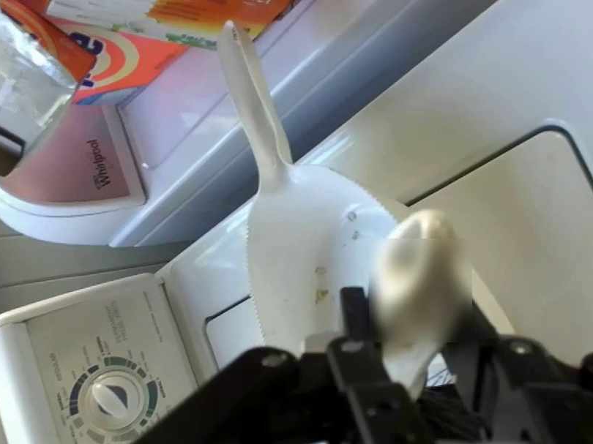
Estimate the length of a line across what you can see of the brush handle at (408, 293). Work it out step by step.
Real span ≈ 2.7 cm
Opposite edges: (371, 273), (456, 320)
Span in the image = √((456 - 371)² + (320 - 273)²) = 97 px
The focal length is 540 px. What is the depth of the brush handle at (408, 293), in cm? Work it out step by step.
Distance = focal length × real span / span in the image = 540 × 2.7 / 97 = 15.0 cm
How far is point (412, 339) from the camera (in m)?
0.153
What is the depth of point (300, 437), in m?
0.121
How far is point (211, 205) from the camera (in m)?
0.715
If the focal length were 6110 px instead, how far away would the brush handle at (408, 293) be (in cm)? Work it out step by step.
Distance = focal length × real span / span in the image = 6110 × 2.7 / 97 = 170.1 cm
